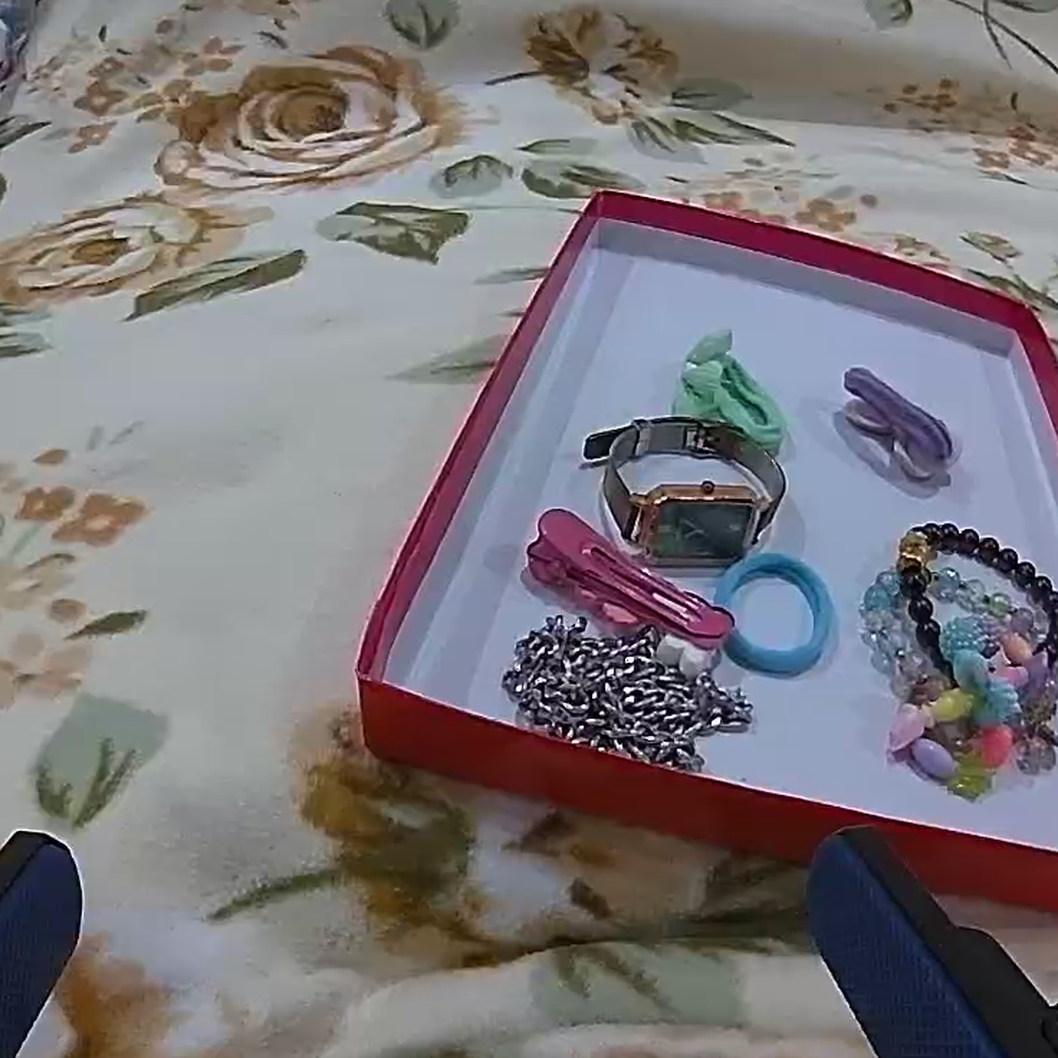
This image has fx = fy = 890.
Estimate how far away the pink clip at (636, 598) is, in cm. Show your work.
True size ≈ 5.5 cm
Edge pixels: (536, 535), (713, 648)
Apparent size = √((713 − 536)² + (648 − 535)²) = 210 px
Depth = focal length × true size / apparent size = 890 × 5.5 / 210 = 23.3 cm
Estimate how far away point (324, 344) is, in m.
0.355
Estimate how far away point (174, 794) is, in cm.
20.8
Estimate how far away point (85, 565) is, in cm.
28.1
